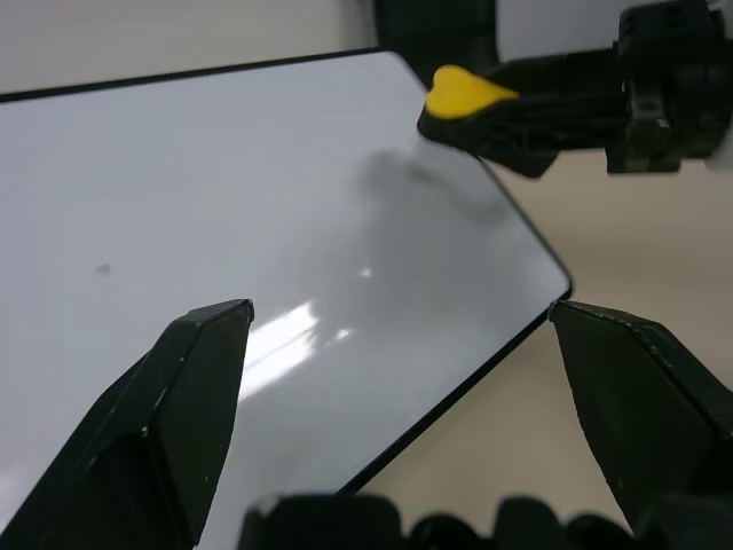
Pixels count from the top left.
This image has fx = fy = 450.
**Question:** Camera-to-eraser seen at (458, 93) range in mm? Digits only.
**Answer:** 197

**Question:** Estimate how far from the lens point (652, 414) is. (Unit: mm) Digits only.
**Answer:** 69

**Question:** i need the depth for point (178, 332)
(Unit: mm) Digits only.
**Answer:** 75

